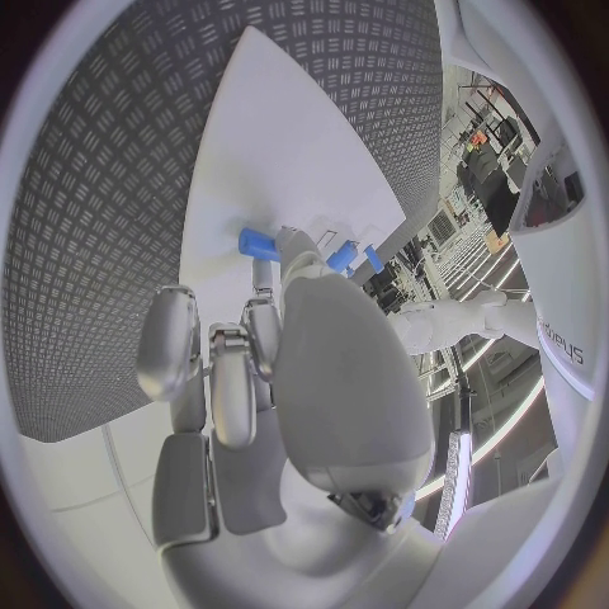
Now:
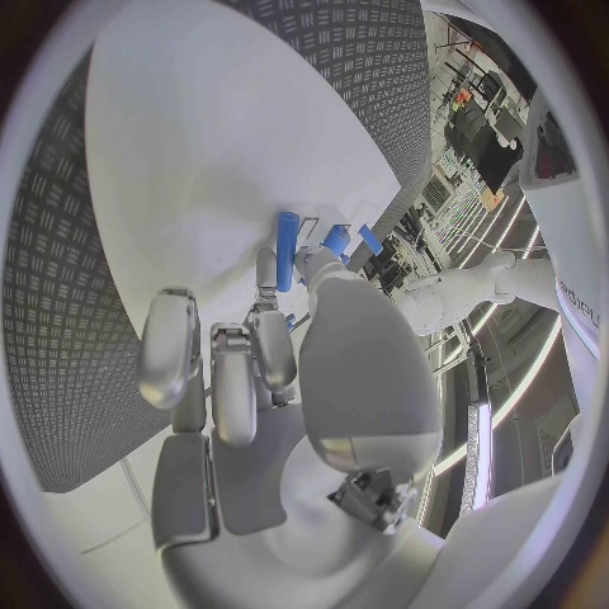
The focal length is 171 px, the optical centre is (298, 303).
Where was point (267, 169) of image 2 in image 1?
[308, 188]
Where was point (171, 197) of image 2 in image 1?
[244, 190]
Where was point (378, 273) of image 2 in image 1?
[377, 295]
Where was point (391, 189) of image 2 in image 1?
[397, 217]
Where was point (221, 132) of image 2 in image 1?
[287, 157]
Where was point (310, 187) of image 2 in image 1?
[333, 206]
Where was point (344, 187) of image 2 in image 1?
[358, 210]
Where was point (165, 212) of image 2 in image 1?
[237, 199]
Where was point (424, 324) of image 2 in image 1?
[413, 343]
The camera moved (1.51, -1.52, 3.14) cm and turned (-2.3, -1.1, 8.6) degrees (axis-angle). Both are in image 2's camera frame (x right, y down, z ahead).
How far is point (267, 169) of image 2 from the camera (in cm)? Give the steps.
Same point in image 1: (308, 188)
Lens distortion: too large to triangulate
Depth by eye ≈ 7.7 cm
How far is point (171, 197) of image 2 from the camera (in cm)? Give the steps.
Same point in image 1: (244, 190)
Lens distortion: too large to triangulate
Depth by eye ≈ 5.3 cm
